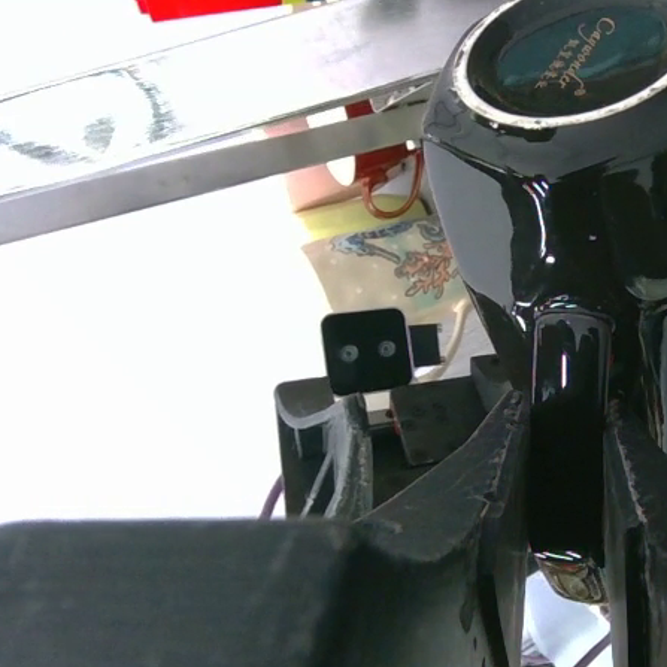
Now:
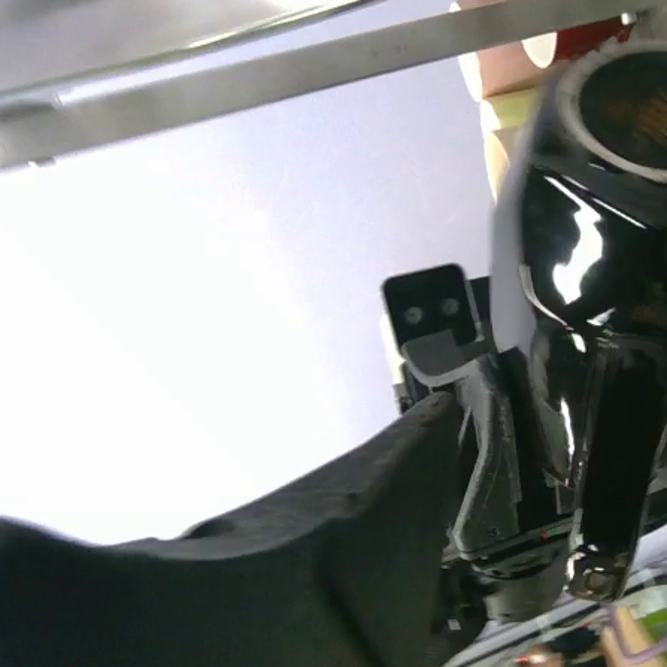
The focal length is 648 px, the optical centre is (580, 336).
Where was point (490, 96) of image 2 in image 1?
[299, 211]
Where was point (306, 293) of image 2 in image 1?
[105, 418]
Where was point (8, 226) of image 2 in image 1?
out of view
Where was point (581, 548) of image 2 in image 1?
moved
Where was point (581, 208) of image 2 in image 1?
moved
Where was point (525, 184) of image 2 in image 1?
moved
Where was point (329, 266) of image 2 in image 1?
[132, 387]
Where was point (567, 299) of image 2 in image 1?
moved
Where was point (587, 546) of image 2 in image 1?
moved
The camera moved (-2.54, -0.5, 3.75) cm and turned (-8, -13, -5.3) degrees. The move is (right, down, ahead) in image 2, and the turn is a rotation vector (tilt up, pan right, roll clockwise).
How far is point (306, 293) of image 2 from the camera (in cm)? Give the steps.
Same point in image 1: (105, 418)
Lens distortion: small
Without the rotation = (105, 418) rotated by (8, 13, 5.3) degrees = (302, 290)
Parallax in x = 302 - 306 = -4 px, too small to triangulate
Depth ≈ 75.3 cm
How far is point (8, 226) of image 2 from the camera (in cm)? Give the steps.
Same point in image 1: out of view, so can't triangulate
Depth ≈ 67.3 cm
